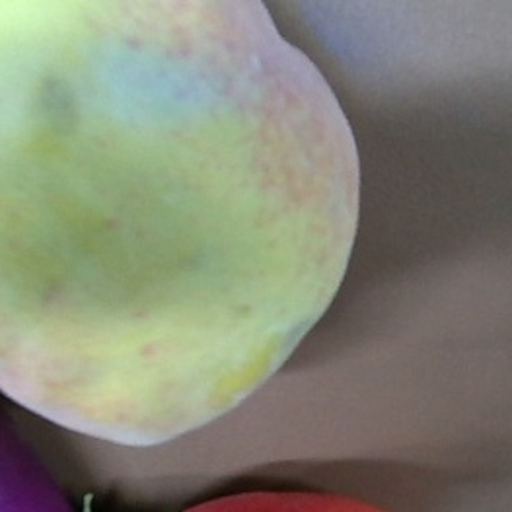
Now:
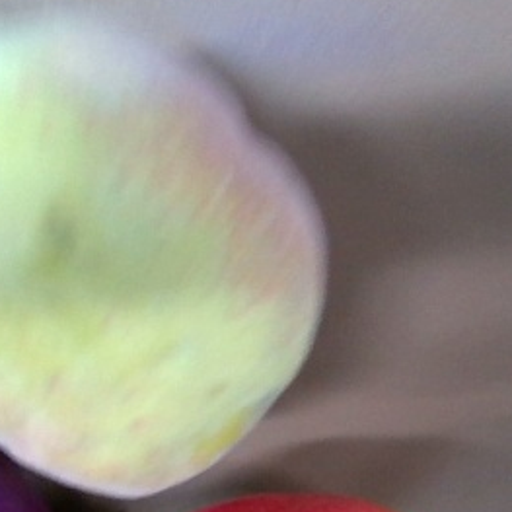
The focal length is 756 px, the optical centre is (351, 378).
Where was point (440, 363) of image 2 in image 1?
[479, 311]
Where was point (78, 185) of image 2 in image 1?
[81, 48]
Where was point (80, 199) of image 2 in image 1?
[83, 65]
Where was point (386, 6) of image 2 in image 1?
out of view
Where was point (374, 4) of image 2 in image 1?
out of view
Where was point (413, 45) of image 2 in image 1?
out of view
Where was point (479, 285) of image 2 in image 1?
out of view
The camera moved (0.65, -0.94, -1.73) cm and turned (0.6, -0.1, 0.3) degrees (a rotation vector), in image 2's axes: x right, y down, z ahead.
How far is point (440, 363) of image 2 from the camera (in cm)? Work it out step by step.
In image 1: (479, 311)
Lens distortion: small
Without the rotation = (479, 311) rotated by (-0.6, 0.1, -0.3) degrees = (480, 318)
Parallax in y = 318 - 363 = -45 px
Pixels from centre = 318 - 378 = -60 px
Depth = (focal length * move down - pixels from centre * move ahead) / parallax = (756 * (-0.94) - (-60) * (-1.73)) / (-45) = (-710.64 - 103.8) / (-45) = -814.44 / (-45) = 18.1 cm
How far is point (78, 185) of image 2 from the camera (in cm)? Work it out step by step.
In image 1: (81, 48)
Lens distortion: small
Without the rotation = (81, 48) rotated by (-0.6, 0.1, -0.3) degrees = (82, 59)
Parallax in y = 59 - 185 = -126 px
Pixels from centre = 59 - 378 = -319 px
Depth = (focal length * move down - pixels from centre * move ahead) / parallax = (756 * (-0.94) - (-319) * (-1.73)) / (-126) = (-710.64 - 551.87) / (-126) = -1262.51 / (-126) = 10.0 cm
